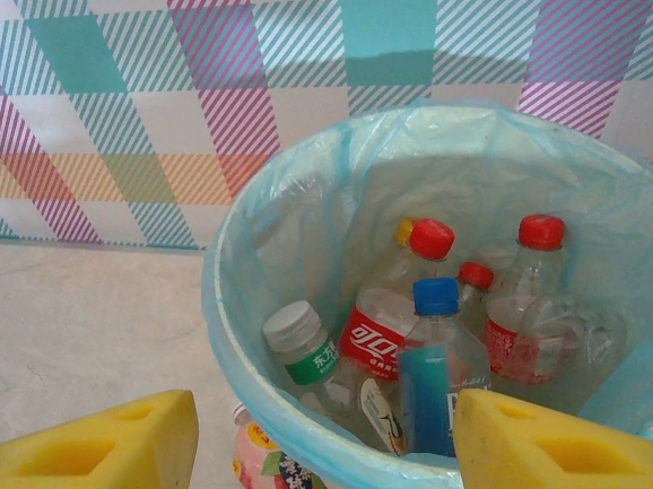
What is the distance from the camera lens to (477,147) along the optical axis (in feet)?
1.129

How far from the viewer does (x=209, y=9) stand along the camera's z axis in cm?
43.6

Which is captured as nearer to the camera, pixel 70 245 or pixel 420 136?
pixel 420 136

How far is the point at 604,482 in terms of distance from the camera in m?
0.058

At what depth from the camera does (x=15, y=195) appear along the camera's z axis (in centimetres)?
69.8

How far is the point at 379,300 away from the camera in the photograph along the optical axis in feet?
1.156

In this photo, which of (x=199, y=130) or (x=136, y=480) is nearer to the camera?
(x=136, y=480)

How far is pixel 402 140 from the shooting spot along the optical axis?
1.147 feet

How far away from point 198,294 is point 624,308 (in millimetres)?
505

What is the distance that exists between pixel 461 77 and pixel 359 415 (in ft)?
1.100

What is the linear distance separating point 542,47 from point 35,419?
2.230ft

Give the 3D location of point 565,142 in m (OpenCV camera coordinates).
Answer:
(0.161, -0.069, 0.301)

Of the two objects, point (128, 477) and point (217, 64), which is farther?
point (217, 64)

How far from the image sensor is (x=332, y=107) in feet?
1.616

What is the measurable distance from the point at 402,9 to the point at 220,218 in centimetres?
37.8

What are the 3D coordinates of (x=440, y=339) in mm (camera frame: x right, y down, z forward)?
(77, 65, 303)

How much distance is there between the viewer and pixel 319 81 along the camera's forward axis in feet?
1.550
